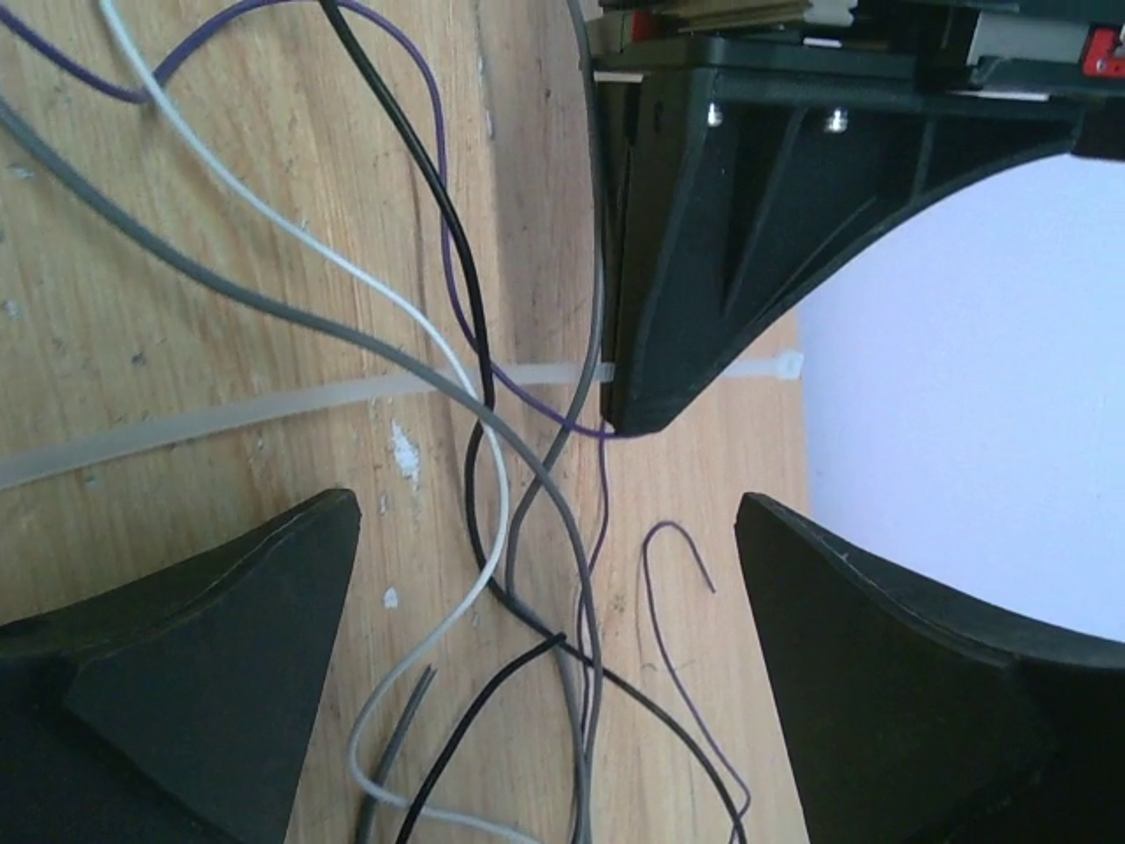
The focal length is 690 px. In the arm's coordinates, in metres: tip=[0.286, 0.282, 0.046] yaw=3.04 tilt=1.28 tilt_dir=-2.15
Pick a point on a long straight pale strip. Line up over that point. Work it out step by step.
Long straight pale strip: pixel (37, 465)
Going straight down, the gripper lands at: (399, 512)
Gap right in the image ≈ -0.079 m
Gap up in the image ≈ 0.006 m
Image right, in the arm's axes = (cos(yaw), sin(yaw)) = (cos(3.04), sin(3.04)) = (-0.995, 0.101)
Image up, in the arm's axes = (-sin(yaw), cos(yaw)) = (-0.101, -0.995)
Move = gap right × image right + gap up × image up = -0.079 × (-0.995, 0.101) + 0.006 × (-0.101, -0.995) = (0.078, -0.014) m
Target = tip + move = (0.286, 0.282) + (0.078, -0.014) = (0.364, 0.268) m
Distance to move = √(0.078² + (-0.014)²) = 0.079 m
Lined up to begin with (within 0.02 m)? 0.079 ≥ 0.02, so no
